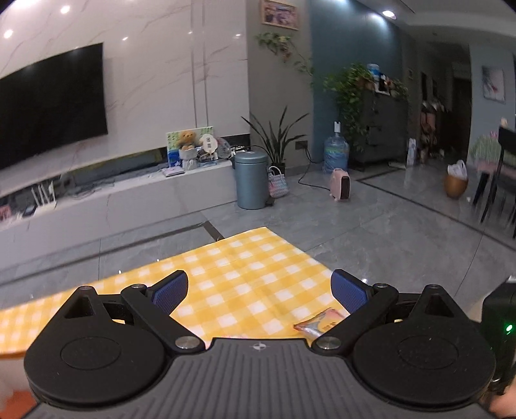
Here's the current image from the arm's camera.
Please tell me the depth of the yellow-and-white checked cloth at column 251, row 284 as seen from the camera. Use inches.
Approximately 18.6 inches.
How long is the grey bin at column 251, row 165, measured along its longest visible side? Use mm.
Approximately 429 millimetres.
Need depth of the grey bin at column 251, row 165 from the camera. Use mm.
Approximately 1668 millimetres.
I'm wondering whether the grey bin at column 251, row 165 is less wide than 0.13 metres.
No.
